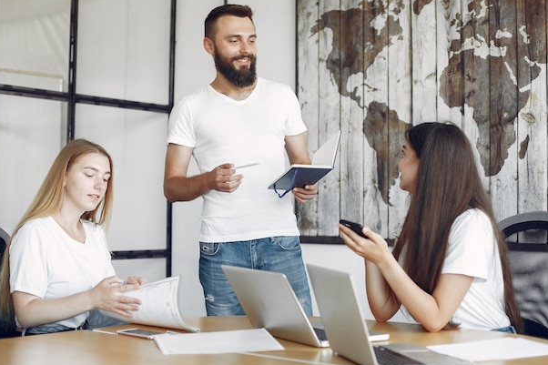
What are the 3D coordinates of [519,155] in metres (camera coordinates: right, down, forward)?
(1.05, -0.12, 3.02)

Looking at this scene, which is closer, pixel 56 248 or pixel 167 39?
pixel 56 248

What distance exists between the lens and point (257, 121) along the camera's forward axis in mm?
2673

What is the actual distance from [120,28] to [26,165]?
3.30 ft

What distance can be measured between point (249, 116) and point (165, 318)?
1086 millimetres

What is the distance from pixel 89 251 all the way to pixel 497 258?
1230 millimetres

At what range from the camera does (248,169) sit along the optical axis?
8.64 feet

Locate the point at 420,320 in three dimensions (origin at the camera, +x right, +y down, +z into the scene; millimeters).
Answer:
(358, 339, 1719)

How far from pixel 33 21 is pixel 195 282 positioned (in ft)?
5.86

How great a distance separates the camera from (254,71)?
8.91ft

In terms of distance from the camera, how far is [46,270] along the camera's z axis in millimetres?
2032

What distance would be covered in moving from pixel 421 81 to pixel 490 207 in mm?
1520

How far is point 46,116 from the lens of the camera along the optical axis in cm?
381

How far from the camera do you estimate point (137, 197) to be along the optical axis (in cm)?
422

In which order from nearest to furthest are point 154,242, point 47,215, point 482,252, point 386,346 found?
point 386,346 → point 482,252 → point 47,215 → point 154,242

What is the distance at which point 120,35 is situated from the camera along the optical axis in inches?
163

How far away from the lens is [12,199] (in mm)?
3662

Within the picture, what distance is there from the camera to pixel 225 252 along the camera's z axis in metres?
2.54

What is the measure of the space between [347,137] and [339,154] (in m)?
0.09

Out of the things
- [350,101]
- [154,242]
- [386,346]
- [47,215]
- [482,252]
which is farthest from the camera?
[154,242]

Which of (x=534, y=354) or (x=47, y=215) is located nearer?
(x=534, y=354)

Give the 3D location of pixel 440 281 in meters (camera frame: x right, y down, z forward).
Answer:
(0.42, 0.25, 1.76)

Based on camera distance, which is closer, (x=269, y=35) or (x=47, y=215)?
(x=47, y=215)
